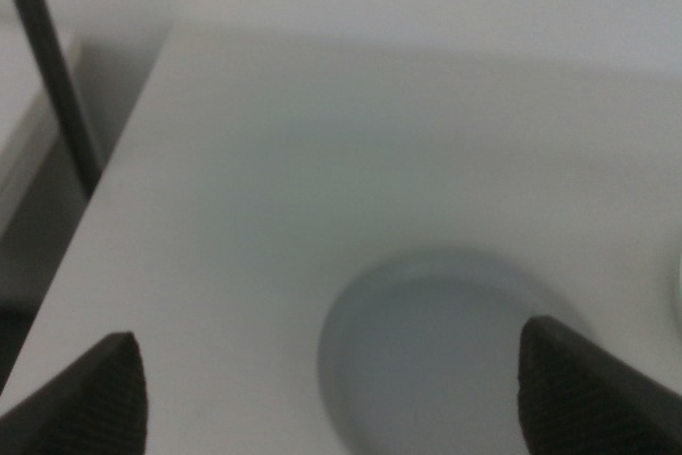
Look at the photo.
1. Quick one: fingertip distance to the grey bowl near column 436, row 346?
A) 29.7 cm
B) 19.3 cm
A
